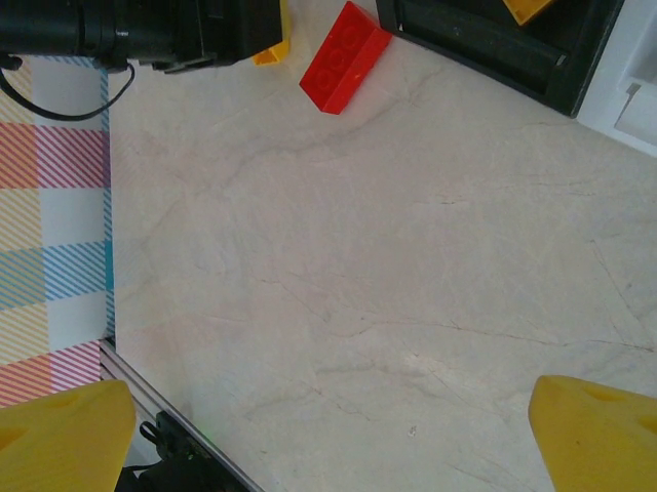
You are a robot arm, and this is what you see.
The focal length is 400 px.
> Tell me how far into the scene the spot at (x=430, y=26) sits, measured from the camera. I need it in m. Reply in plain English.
I'd estimate 0.207 meters.
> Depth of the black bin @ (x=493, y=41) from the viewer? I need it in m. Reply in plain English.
0.186 meters or so.
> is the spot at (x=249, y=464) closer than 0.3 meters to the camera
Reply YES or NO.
NO.
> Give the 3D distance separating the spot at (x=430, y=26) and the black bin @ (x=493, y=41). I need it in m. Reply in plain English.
Around 0.037 meters.
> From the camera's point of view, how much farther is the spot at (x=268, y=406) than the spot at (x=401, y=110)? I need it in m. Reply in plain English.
About 0.135 meters further away.
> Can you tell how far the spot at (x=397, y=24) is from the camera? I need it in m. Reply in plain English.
Roughly 0.221 meters from the viewpoint.
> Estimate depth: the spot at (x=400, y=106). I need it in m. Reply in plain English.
0.265 meters from the camera.
